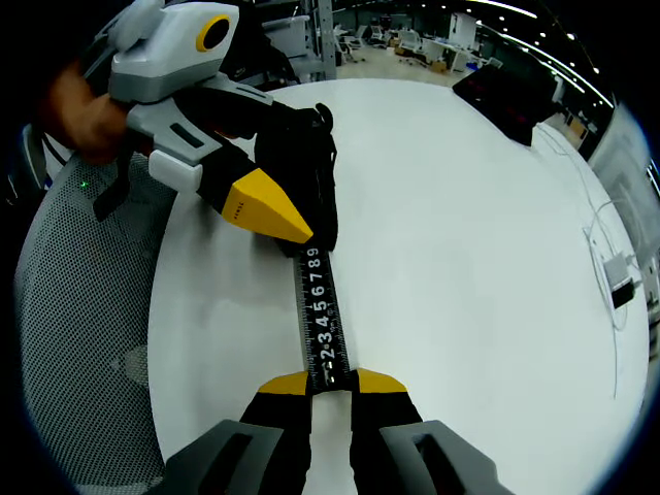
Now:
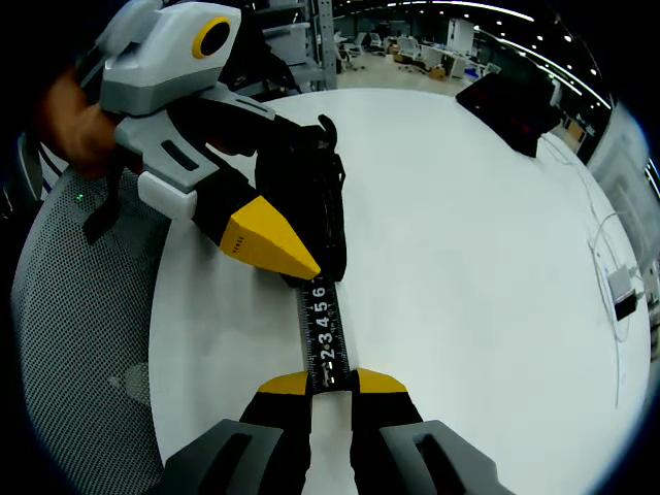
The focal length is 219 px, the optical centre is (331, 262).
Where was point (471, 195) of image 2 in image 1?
[466, 181]
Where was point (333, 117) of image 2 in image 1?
[331, 106]
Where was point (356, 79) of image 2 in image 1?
[356, 72]
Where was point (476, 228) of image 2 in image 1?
[471, 212]
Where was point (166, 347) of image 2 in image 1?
[167, 328]
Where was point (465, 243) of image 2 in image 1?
[459, 226]
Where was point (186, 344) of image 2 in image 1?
[186, 325]
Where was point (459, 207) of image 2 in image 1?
[453, 192]
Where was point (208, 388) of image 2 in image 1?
[208, 367]
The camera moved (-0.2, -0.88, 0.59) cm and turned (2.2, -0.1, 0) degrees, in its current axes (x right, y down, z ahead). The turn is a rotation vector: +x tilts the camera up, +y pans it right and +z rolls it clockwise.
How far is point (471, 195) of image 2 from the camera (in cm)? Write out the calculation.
In image 1: (466, 181)
Lens distortion: too large to triangulate
Depth ~ 18.3 cm
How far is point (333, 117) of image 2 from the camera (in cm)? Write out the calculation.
In image 1: (331, 106)
Lens distortion: too large to triangulate
Depth ~ 29.0 cm
